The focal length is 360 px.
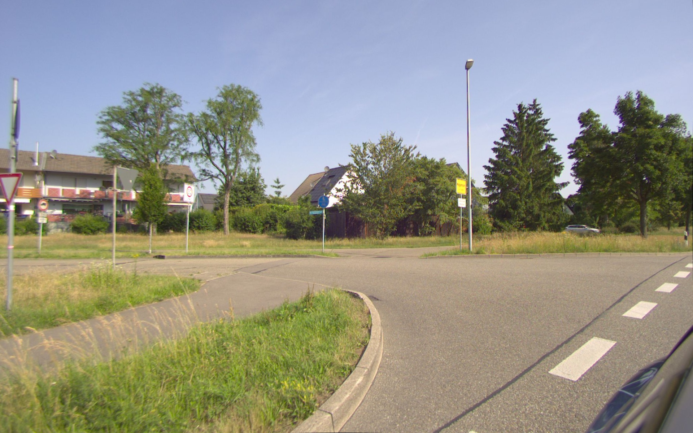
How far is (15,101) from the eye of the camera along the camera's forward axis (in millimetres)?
5481

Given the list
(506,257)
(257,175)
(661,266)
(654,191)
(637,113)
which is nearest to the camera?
(661,266)

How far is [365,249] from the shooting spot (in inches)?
836

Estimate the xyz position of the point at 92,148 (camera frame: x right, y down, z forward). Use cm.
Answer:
(-2303, -571, 3310)

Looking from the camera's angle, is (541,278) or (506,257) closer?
(541,278)

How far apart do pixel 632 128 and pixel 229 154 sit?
32.6m

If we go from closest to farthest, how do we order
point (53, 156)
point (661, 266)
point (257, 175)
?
1. point (661, 266)
2. point (53, 156)
3. point (257, 175)

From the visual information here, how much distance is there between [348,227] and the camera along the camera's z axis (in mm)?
30271

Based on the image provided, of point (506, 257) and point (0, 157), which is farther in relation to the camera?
point (0, 157)

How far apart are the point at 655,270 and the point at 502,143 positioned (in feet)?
116

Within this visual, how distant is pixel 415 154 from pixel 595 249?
13640 mm

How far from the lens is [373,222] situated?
26.8 m

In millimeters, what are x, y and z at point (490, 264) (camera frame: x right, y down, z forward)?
(4924, 1672, 11867)

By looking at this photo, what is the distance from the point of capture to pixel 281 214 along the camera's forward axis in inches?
1424

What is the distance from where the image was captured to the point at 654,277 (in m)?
8.82

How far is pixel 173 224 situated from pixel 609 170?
38.5 m

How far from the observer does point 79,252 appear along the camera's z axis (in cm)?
1896

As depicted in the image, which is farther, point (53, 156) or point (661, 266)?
point (53, 156)

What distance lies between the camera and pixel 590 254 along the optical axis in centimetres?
1449

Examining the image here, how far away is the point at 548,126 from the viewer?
145 feet

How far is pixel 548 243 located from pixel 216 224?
36.0 metres

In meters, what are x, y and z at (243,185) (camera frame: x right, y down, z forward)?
(-14.65, -3.84, 53.51)

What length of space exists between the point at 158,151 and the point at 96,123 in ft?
18.2
